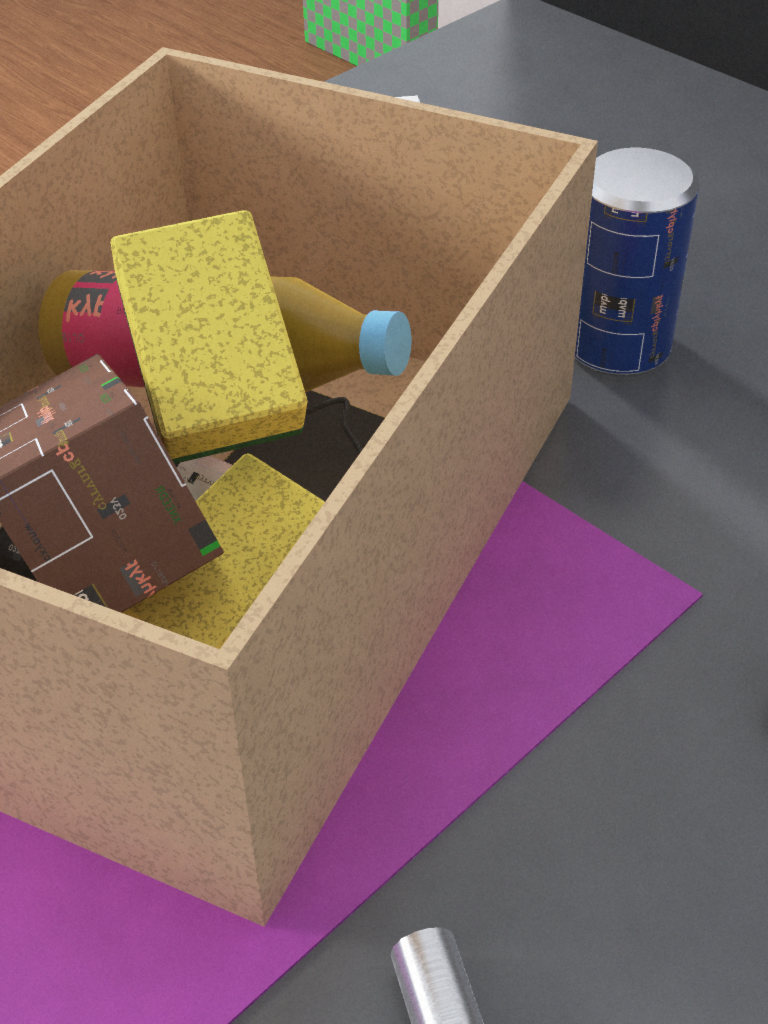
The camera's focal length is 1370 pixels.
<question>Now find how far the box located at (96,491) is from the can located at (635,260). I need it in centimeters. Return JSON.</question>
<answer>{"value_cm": 37.6}</answer>
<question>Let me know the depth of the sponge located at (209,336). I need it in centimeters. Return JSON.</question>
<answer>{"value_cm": 59.2}</answer>
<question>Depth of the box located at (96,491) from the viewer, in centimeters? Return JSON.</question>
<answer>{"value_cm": 53.1}</answer>
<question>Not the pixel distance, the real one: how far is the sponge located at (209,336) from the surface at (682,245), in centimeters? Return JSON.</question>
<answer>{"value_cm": 31.8}</answer>
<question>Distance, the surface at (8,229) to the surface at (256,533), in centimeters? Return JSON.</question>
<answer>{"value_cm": 21.9}</answer>
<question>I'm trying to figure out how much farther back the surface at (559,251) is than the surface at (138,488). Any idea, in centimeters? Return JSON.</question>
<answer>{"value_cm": 15.9}</answer>
